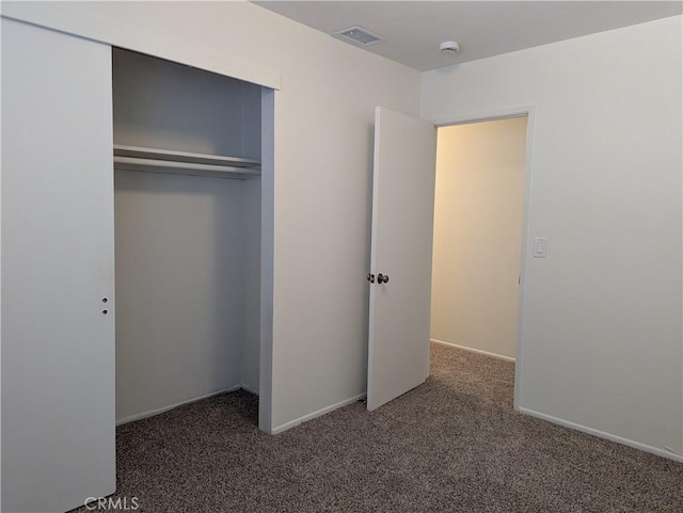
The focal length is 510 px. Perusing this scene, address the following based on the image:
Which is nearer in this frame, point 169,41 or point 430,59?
point 169,41

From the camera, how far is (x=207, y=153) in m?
3.37

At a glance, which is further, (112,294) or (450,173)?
(450,173)

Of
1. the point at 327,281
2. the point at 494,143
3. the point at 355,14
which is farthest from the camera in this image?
the point at 494,143

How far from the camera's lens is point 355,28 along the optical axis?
2932 millimetres

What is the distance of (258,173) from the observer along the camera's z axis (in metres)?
3.38

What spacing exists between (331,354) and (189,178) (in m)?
1.47

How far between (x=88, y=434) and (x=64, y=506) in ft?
1.00

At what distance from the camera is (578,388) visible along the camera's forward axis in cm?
313

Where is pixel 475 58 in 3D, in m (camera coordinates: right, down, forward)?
(0.92, -1.36, 3.47)

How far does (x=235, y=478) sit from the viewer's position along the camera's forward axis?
2.47 meters

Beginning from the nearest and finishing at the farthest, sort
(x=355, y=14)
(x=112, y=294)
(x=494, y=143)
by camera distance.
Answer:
(x=112, y=294)
(x=355, y=14)
(x=494, y=143)

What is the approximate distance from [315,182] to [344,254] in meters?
0.54

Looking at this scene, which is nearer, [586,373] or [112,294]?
[112,294]

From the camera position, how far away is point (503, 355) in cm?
458

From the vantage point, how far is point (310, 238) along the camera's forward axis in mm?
3076

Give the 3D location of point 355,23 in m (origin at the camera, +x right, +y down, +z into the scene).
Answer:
(0.08, -1.32, 2.88)

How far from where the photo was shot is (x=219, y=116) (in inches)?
135

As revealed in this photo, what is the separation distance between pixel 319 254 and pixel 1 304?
5.58 feet

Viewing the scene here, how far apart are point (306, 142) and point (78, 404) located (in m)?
1.81

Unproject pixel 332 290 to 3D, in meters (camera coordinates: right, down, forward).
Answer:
(-0.06, 0.22, 3.28)

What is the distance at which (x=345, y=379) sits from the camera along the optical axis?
11.3 ft

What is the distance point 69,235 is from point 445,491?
6.71ft
